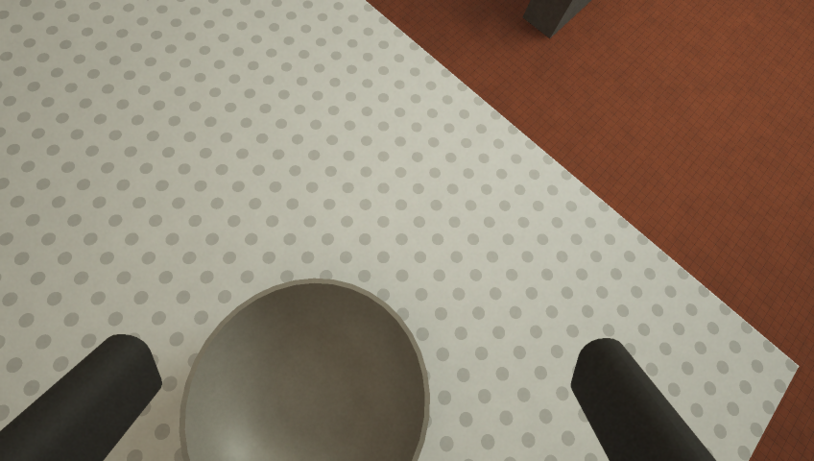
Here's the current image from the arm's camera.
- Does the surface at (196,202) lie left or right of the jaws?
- left
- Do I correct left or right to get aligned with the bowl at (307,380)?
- left
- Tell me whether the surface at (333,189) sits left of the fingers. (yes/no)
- yes
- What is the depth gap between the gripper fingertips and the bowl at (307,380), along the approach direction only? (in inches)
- 3.9 in
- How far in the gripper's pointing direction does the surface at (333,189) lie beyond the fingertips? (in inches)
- 7.5 in
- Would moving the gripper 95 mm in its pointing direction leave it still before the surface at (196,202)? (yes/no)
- yes
